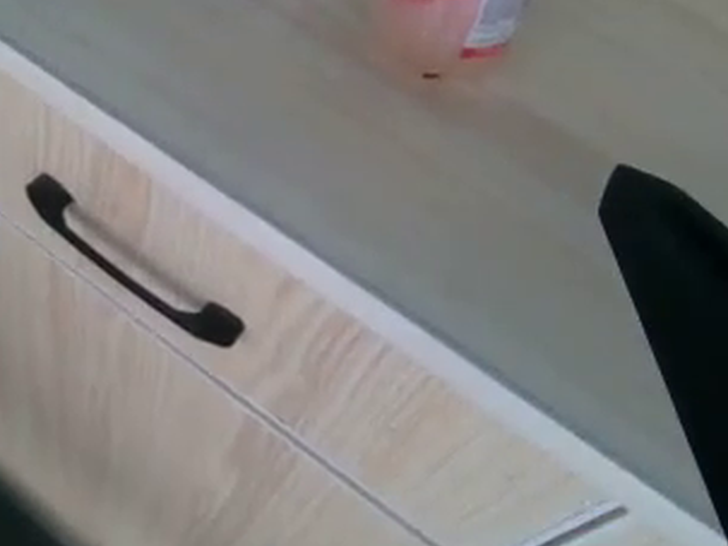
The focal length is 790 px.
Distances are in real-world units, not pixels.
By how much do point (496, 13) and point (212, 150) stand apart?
0.13 metres

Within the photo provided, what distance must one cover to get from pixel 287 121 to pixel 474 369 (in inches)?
5.19

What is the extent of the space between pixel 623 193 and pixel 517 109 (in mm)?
267

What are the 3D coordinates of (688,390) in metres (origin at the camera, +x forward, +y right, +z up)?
(0.108, 0.041, -0.015)

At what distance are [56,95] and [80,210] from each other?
67 mm

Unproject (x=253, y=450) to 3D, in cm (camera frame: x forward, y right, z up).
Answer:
(46.8, -6.7, -10.6)

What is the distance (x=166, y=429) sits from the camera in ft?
1.77

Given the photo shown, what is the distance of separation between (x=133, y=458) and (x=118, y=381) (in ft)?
0.55

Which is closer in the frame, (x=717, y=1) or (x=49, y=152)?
(x=49, y=152)

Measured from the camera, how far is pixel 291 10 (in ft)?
1.22

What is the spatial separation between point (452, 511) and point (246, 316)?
0.441 ft

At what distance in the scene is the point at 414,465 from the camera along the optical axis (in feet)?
1.22

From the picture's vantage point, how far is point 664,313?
11.3cm

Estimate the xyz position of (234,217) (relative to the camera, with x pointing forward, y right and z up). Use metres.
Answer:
(0.322, -0.054, 0.023)

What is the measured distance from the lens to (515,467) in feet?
1.09

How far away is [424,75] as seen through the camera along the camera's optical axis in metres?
0.37

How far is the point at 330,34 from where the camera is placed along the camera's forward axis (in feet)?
1.22

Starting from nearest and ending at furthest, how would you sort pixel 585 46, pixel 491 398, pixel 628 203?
pixel 628 203 < pixel 491 398 < pixel 585 46

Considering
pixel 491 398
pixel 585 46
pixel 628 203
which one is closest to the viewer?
pixel 628 203

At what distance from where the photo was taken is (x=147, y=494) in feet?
2.39

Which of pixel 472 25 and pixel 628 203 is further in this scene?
pixel 472 25

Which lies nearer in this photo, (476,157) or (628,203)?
(628,203)

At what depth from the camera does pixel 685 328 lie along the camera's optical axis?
0.11 m
